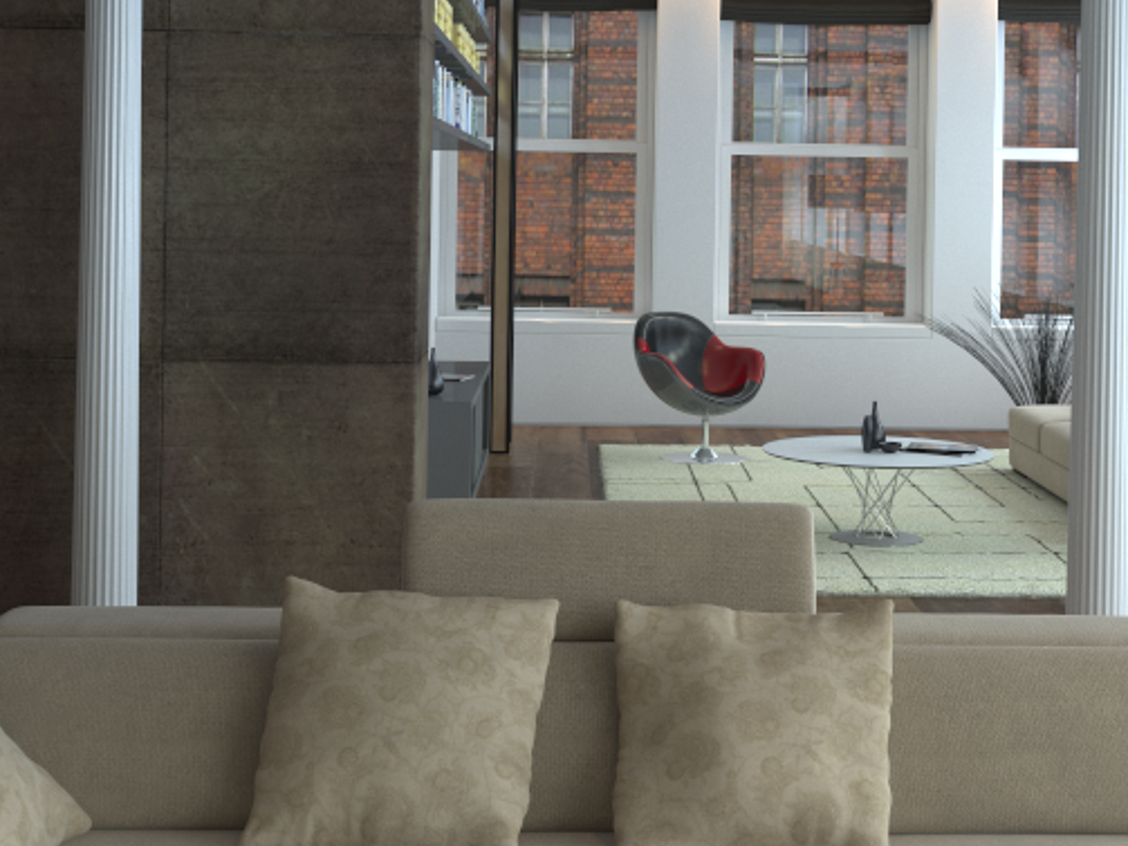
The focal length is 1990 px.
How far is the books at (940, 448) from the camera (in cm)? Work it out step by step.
Edge pixels: (905, 444), (976, 451)
Real size ~ 31.4 cm
Apparent size = sqrt((976 - 905)**2 + (451 - 444)**2) = 71 px
Distance = focal length * real size / apparent size = 1990 * 31.4 / 71 = 880.1 cm
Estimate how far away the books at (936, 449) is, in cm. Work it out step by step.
Edge pixels: (900, 446), (981, 452)
Real size ~ 35.7 cm
Apparent size = sqrt((981 - 900)**2 + (452 - 446)**2) = 81 px
Distance = focal length * real size / apparent size = 1990 * 35.7 / 81 = 877.1 cm
